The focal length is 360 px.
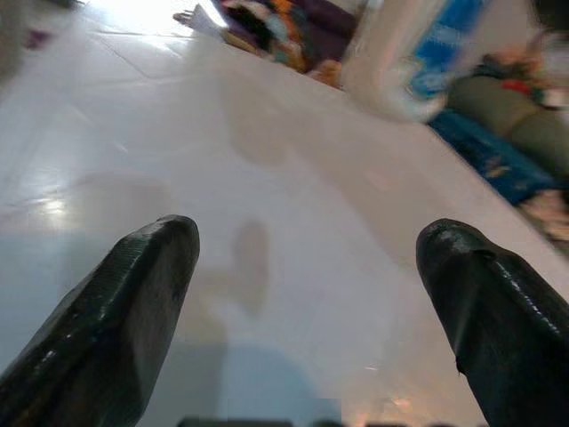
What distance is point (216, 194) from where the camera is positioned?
294 mm

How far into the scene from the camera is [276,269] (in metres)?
0.258

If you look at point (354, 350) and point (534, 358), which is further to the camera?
point (354, 350)

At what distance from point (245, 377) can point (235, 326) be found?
30mm

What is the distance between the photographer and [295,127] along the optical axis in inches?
19.21

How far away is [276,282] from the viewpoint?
249 mm

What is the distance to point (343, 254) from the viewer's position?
1.013ft

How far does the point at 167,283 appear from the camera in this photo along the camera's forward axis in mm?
81

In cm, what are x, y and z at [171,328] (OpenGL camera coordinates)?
(-2.8, -2.8, -8.6)

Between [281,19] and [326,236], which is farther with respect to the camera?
[281,19]

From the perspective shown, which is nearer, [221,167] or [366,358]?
[366,358]

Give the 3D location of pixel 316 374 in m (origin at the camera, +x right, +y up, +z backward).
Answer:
(0.017, -0.093, -0.208)

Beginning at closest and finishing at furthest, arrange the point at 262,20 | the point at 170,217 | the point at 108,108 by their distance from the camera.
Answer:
1. the point at 170,217
2. the point at 108,108
3. the point at 262,20

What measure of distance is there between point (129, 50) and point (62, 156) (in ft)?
0.826

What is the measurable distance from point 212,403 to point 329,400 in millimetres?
68

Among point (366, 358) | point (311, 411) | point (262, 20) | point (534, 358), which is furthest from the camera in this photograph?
point (262, 20)

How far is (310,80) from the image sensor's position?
0.799 metres

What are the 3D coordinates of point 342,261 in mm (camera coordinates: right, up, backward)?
(46, -41, -301)

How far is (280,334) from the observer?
217 millimetres

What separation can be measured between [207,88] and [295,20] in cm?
56.4

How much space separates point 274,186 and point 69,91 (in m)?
0.197

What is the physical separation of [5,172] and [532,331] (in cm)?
26.4

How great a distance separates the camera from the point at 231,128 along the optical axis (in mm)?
396
